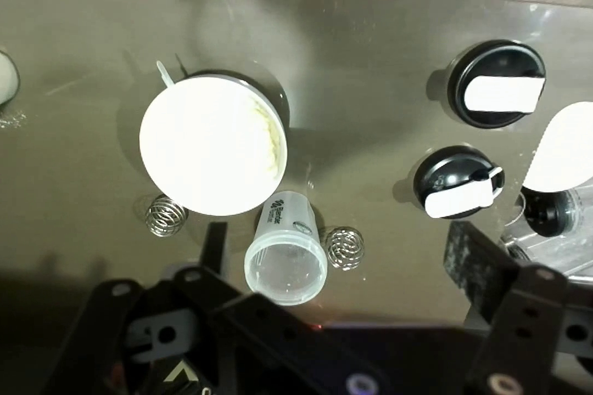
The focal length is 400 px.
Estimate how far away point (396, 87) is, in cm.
46.4
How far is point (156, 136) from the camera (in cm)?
44.6
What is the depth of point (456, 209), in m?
0.484
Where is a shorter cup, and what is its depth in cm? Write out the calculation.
Position in the image: (286, 236)
Edge pixels: (255, 236), (328, 263)
Size in pixels = sqrt((328 - 255)^2 + (263 - 236)^2) = 78 px
True size ≈ 8.3 cm
Depth = focal length * true size / size in pixels = 400 * 8.3 / 78 = 42.6 cm
